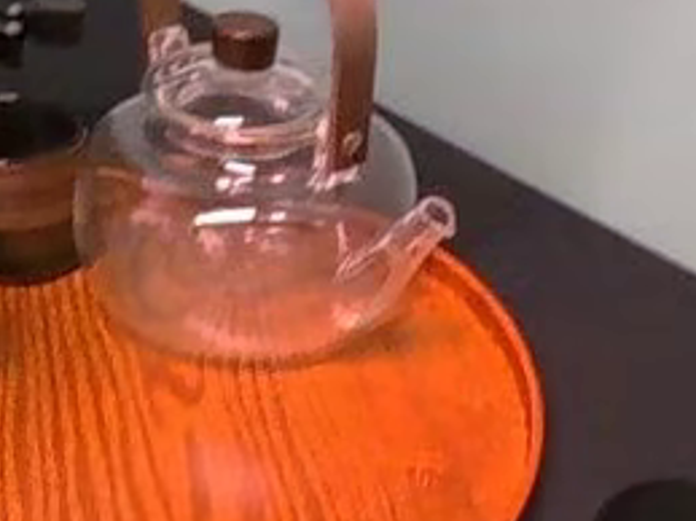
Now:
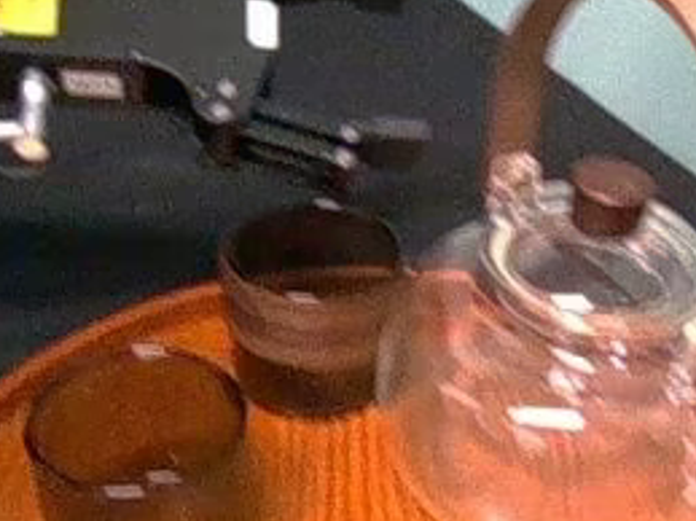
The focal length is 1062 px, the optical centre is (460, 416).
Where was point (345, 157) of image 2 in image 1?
[12, 27]
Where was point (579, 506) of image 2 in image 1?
[259, 291]
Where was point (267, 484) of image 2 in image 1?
out of view
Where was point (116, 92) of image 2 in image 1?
out of view
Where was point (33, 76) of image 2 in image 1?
out of view
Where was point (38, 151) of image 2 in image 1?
out of view
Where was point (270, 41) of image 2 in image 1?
out of view
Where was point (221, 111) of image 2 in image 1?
out of view
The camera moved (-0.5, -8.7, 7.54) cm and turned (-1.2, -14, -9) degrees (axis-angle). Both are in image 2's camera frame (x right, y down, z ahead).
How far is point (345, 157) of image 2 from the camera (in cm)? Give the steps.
Same point in image 1: (12, 27)
Lens distortion: small
Without the rotation = (12, 27) rotated by (1.2, 14, 9) degrees = (354, -16)
Parallax in y = -16 - 157 = -173 px
Pixels from centre = -16 - 416 = -432 px
Depth = (focal length × move down - pixels from centre × move ahead) / parallax = (1062 × (-8.7) - (-432) × 7.54) / (-173) = (-9239.4 - (-3257.28)) / (-173) = -5982.12 / (-173) = 34.6 cm
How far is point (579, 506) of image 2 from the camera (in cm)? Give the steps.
Same point in image 1: (259, 291)
Lens distortion: small
Without the rotation = (259, 291) rotated by (1.2, 14, 9) degrees = (543, 261)
Parallax in y = 261 - 506 = -245 px
Pixels from centre = 261 - 416 = -155 px
Depth = (focal length × move down - pixels from centre × move ahead) / parallax = (1062 × (-8.7) - (-155) × 7.54) / (-245) = (-9239.4 - (-1168.7)) / (-245) = -8070.7 / (-245) = 32.9 cm
